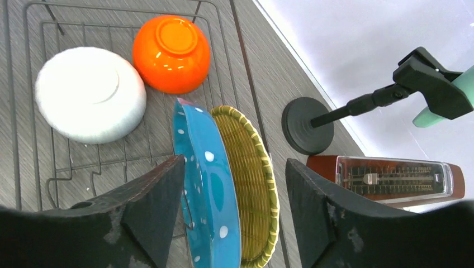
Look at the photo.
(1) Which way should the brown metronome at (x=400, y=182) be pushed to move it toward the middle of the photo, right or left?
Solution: Left
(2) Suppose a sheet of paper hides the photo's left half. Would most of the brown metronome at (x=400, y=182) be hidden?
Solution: No
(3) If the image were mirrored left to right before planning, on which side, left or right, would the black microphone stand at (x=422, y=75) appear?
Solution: Left
